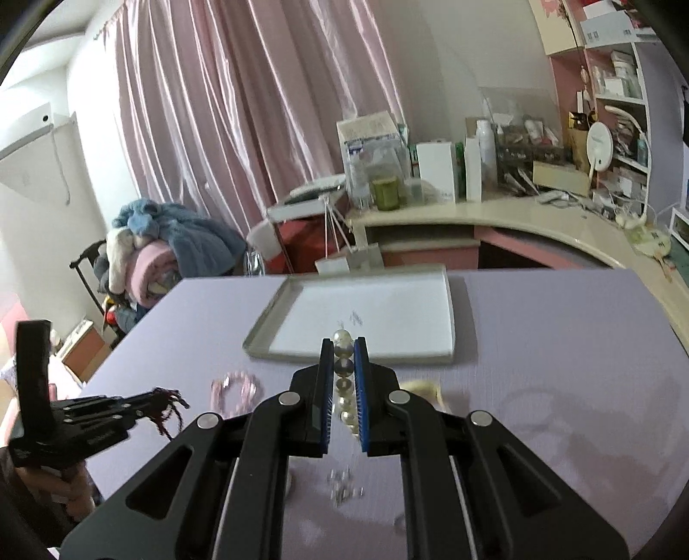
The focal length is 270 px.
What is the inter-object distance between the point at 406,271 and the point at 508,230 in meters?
0.42

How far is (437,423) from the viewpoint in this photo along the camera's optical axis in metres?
0.06

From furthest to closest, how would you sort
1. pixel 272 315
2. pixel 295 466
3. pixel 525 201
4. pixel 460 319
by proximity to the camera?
pixel 525 201, pixel 272 315, pixel 460 319, pixel 295 466

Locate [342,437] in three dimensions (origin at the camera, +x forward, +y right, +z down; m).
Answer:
(0.249, -0.002, 0.168)

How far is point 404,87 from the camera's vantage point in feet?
2.52

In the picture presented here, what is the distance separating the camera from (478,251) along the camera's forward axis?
74.0cm

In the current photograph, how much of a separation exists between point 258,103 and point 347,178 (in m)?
0.60

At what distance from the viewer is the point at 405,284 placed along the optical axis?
44.2cm

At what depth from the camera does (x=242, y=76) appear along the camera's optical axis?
2.713 ft

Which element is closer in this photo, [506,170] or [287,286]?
[287,286]

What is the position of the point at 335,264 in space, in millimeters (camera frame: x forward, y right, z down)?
(766, -25, -44)

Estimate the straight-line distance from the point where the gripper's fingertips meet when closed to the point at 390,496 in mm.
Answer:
176

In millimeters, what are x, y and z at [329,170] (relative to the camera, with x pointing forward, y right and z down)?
(1039, -61, -453)

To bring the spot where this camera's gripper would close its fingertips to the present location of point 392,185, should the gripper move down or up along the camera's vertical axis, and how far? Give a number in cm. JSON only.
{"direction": "up", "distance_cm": 31.3}

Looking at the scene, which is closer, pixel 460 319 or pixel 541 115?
pixel 460 319

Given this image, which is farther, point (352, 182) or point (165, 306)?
point (352, 182)

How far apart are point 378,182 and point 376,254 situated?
0.700 feet

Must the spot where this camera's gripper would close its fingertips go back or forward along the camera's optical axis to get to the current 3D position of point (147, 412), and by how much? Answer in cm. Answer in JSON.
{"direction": "forward", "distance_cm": 4.1}

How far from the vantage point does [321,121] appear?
3.146 ft

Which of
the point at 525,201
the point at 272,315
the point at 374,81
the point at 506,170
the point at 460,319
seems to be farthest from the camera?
the point at 374,81

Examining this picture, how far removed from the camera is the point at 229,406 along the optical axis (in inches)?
12.23

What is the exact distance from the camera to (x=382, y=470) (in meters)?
0.21

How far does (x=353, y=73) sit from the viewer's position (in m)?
0.83

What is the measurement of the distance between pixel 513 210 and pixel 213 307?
0.82m

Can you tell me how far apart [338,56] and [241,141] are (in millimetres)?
547

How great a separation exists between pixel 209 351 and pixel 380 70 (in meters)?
1.06

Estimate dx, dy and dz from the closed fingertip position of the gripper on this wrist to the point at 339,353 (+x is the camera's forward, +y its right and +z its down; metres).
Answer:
(-0.009, -0.003, -0.003)
